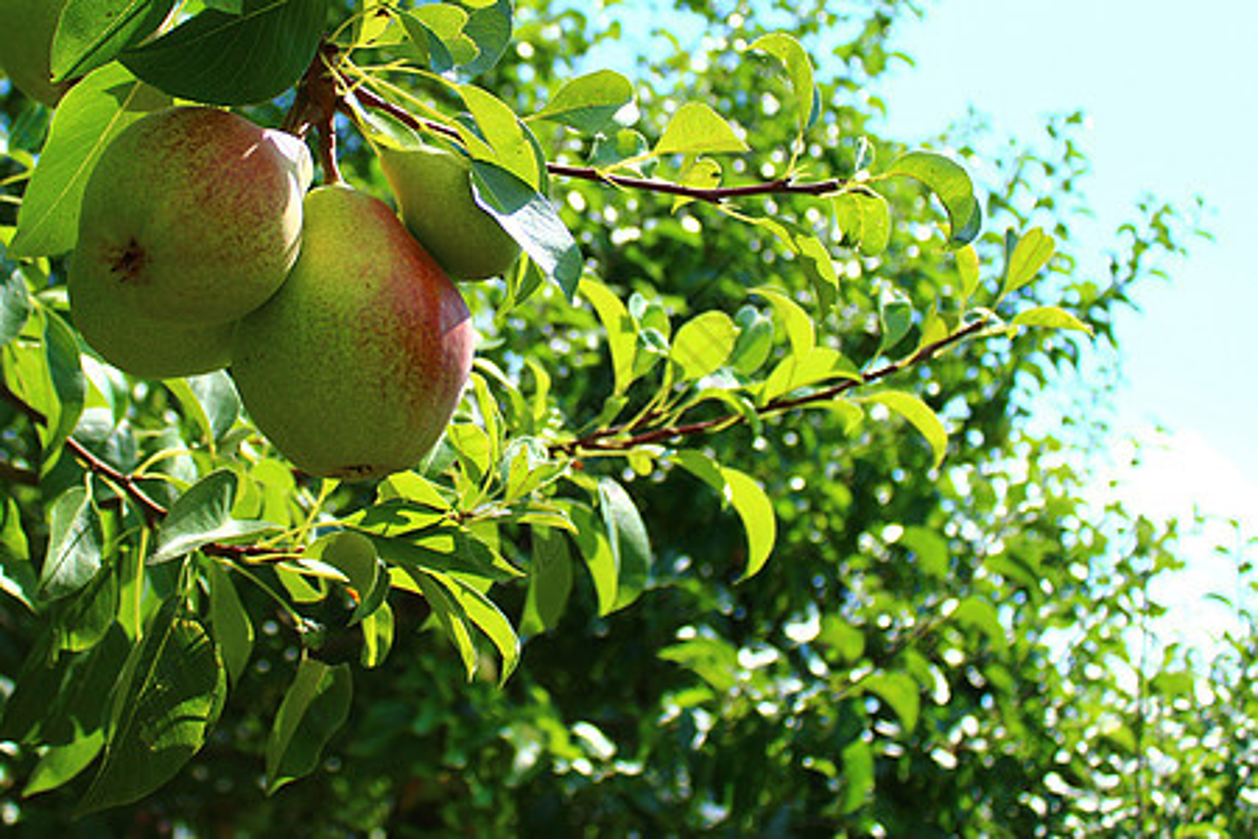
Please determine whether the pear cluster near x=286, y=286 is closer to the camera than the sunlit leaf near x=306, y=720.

yes

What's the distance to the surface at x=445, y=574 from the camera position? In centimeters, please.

64.0

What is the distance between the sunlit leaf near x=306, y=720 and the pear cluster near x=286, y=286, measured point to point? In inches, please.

9.6

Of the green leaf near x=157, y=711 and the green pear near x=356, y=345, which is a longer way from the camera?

green leaf

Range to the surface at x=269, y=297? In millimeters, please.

522

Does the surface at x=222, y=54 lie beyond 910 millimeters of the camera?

no

